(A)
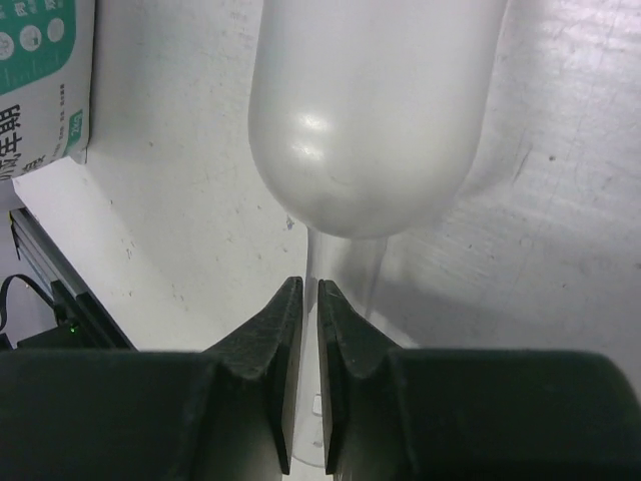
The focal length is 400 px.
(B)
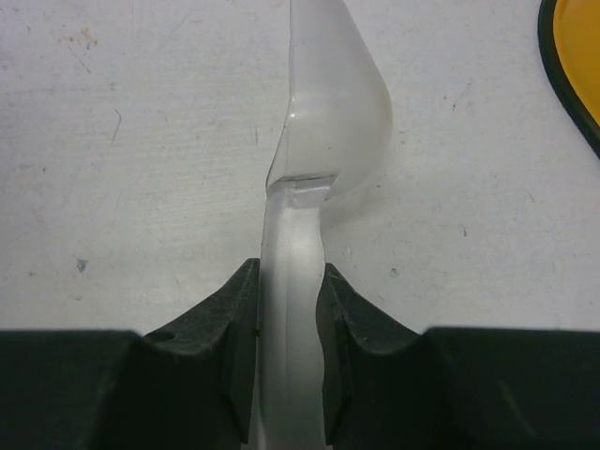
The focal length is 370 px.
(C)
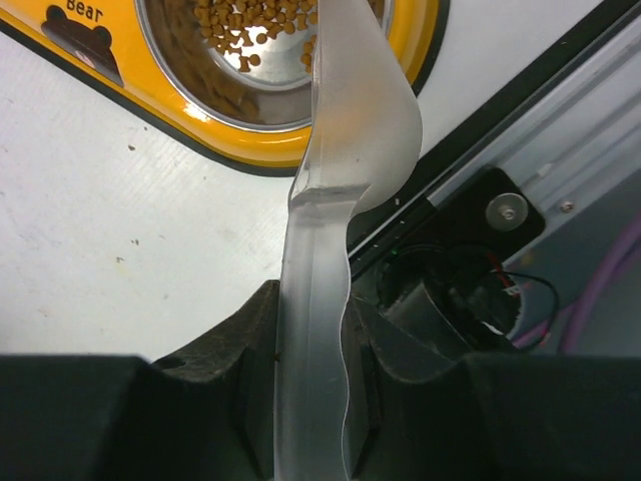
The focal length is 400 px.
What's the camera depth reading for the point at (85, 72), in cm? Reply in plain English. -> The point at (85, 72) has a depth from the camera of 26.4 centimetres.
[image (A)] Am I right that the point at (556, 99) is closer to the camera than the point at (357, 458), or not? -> no
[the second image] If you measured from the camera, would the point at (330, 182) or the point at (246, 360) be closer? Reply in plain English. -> In the depth comparison of the point at (330, 182) and the point at (246, 360), the closer one is the point at (246, 360).
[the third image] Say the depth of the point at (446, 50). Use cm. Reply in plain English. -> The camera depth at the point at (446, 50) is 25.4 centimetres.
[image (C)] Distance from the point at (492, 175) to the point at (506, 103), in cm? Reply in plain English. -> Straight-line distance, the point at (506, 103) to the point at (492, 175): 4.9 centimetres.
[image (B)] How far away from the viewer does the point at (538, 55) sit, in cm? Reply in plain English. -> The point at (538, 55) appears at a camera distance of 20.1 centimetres.
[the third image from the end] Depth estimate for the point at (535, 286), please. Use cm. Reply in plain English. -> In camera coordinates, the point at (535, 286) has a depth of 10.7 centimetres.
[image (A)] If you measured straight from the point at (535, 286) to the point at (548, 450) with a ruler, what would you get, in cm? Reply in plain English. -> distance from the point at (535, 286) to the point at (548, 450) is roughly 9.0 centimetres
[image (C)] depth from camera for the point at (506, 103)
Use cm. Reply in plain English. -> The z-distance from the camera to the point at (506, 103) is 26.7 centimetres.
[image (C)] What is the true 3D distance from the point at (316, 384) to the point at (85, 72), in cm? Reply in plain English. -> The 3D distance between the point at (316, 384) and the point at (85, 72) comes to 26.6 centimetres.
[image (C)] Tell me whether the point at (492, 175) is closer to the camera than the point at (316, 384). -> no
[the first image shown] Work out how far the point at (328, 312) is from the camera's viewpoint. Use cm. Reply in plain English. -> Along the camera's viewing axis, the point at (328, 312) is 11.0 centimetres out.
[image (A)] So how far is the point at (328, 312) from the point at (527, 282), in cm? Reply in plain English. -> Measured point to point, the point at (328, 312) and the point at (527, 282) are 5.6 centimetres apart.
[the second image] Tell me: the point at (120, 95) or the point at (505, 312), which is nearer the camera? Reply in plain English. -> From the camera's viewpoint, the closer of the point at (120, 95) and the point at (505, 312) is the point at (505, 312).
